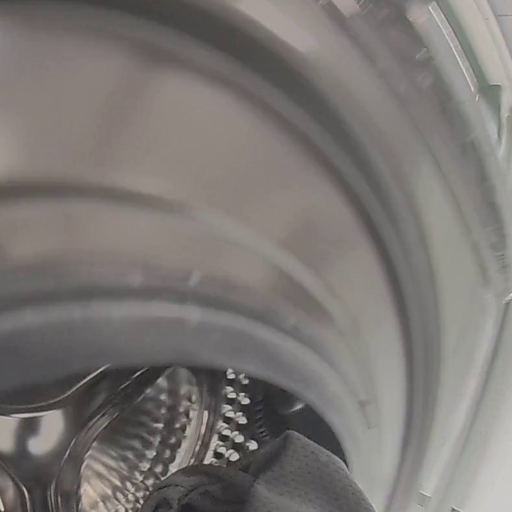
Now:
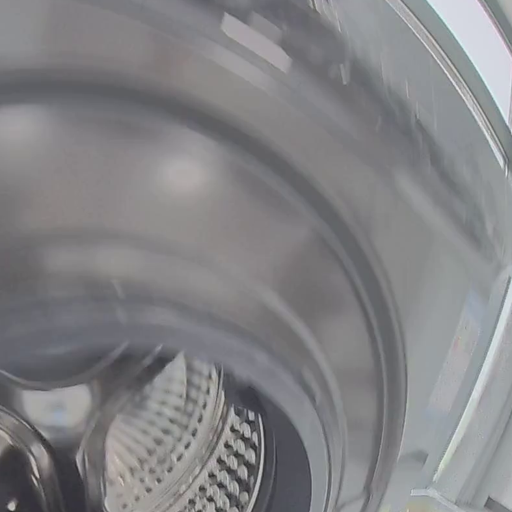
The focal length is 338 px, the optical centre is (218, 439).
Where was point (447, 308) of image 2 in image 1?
[469, 322]
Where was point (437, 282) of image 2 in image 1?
[466, 294]
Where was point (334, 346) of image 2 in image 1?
[383, 359]
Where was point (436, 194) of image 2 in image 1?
[474, 203]
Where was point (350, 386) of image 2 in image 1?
[389, 404]
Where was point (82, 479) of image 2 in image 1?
out of view
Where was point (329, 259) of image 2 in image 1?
[392, 260]
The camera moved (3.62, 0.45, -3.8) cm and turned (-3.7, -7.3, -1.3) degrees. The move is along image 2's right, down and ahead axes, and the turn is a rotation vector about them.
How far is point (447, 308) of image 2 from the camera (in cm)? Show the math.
Same point in image 1: (469, 322)
Lens distortion: too large to triangulate
Estimated depth: about 20.2 cm
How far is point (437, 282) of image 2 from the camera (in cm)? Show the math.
Same point in image 1: (466, 294)
Lens distortion: too large to triangulate
Estimated depth: about 18.3 cm
